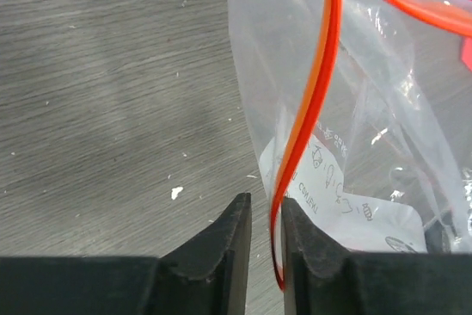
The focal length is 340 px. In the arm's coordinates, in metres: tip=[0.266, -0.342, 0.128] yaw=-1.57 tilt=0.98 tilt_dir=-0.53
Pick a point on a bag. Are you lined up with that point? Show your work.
Bag: at (398, 162)
Going straight down, the gripper lands at: (169, 176)
Error right in the picture: about 0.270 m
Error up in the picture: about 0.001 m
Picture right, in the arm's axes = (cos(yaw), sin(yaw)) = (cos(-1.57), sin(-1.57)) = (0.001, -1.000)
Picture up, in the arm's axes = (-sin(yaw), cos(yaw)) = (1.000, 0.001)
Move = error right * picture right + error up * picture up = 0.270 * (0.001, -1.000) + 0.001 * (1.000, 0.001) = (0.001, -0.270) m
Target = tip + move = (0.266, -0.342) + (0.001, -0.270) = (0.267, -0.612) m
Distance to move = sqrt(0.001^2 + (-0.270)^2) = 0.270 m
Lined up (within 0.02 m)? 0.270 >= 0.02, so no
